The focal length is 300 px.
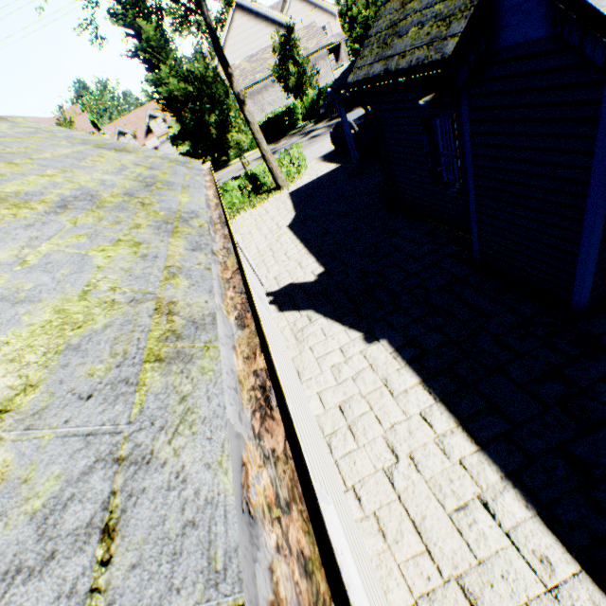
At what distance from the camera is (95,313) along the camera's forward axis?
4.38ft

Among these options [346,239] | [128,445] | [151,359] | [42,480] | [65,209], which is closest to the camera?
[42,480]

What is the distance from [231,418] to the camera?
3.95 feet

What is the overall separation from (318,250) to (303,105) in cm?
2716

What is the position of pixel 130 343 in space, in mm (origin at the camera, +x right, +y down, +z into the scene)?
(-700, 163, 1228)

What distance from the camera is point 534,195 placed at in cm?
414

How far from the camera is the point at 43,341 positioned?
112 cm

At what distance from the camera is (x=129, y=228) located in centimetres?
235

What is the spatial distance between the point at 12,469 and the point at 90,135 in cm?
841

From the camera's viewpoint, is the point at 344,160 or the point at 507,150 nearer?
the point at 507,150

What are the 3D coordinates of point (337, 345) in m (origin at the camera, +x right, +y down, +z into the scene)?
(0.68, 0.83, 5.95)

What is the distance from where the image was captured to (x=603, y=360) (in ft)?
12.8

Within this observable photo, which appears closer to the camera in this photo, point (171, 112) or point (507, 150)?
point (507, 150)

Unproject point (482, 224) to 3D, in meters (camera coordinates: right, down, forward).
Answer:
(3.18, -1.39, 5.38)

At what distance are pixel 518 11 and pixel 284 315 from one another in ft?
19.8

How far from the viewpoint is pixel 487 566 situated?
2.95m

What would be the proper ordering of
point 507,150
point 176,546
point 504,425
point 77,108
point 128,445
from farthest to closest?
point 77,108 → point 507,150 → point 504,425 → point 128,445 → point 176,546

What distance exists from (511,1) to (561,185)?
2.07 metres

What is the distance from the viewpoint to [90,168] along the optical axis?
154 inches

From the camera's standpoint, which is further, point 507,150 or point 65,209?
point 507,150

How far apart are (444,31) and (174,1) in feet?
39.2

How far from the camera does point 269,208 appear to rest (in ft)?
46.8

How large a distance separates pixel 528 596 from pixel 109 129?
61461 mm
